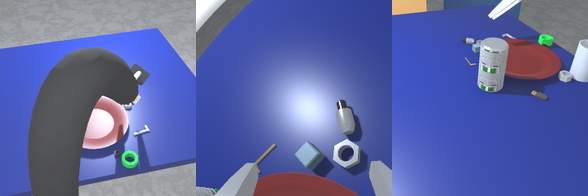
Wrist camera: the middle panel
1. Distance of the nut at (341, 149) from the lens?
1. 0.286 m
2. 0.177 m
2
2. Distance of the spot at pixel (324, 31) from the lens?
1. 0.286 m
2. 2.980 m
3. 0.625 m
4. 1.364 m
1
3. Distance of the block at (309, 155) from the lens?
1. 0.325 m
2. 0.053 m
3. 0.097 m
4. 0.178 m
4
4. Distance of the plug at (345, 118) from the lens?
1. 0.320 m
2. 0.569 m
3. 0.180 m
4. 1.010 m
3
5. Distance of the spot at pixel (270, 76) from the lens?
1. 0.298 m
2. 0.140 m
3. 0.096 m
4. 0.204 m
1
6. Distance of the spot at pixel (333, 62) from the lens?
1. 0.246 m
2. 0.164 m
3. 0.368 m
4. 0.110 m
1
